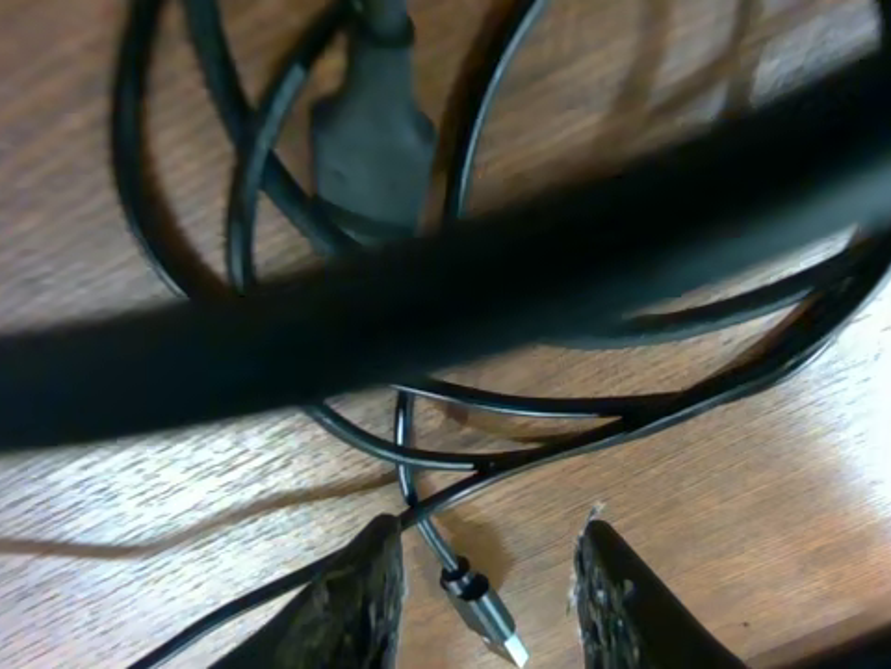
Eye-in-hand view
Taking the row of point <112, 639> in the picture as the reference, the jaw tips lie above it.
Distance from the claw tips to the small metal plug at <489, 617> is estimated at 5.6 cm.
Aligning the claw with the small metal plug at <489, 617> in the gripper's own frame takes 0.3 cm to the left and 4.9 cm down.
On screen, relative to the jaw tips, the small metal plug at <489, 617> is lower.
